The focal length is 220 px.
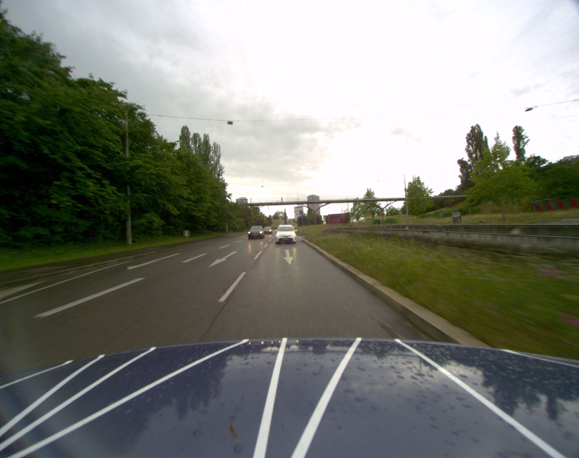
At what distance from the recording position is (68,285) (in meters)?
6.78

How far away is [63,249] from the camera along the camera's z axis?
13234 millimetres

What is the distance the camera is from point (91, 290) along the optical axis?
20.1 ft

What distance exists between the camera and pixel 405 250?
24.0 feet

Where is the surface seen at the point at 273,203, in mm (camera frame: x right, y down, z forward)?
(-4849, -7463, 65397)

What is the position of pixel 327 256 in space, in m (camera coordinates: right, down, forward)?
(1.67, 1.21, 9.72)

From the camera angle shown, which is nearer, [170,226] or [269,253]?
[269,253]

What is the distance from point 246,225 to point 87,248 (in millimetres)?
44527

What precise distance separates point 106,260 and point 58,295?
6158mm

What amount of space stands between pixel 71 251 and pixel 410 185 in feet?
193

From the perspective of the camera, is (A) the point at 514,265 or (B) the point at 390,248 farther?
(B) the point at 390,248

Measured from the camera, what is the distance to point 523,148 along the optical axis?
56.2 meters

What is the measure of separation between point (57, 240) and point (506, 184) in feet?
155

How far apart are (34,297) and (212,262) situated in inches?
224

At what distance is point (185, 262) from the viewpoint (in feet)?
34.5

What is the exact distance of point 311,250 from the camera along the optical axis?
12.7 meters

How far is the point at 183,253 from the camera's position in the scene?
14.1 metres

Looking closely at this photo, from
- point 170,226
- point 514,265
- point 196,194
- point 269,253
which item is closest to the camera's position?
point 514,265

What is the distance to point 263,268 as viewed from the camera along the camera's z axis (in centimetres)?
861

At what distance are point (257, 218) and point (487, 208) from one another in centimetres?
6326

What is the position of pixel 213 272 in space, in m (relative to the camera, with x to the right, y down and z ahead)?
(-2.84, 1.62, 8.13)

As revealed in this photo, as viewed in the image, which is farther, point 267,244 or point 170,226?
point 170,226

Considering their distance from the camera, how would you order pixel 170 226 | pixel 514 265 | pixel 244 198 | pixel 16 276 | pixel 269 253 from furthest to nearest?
pixel 244 198
pixel 170 226
pixel 269 253
pixel 16 276
pixel 514 265
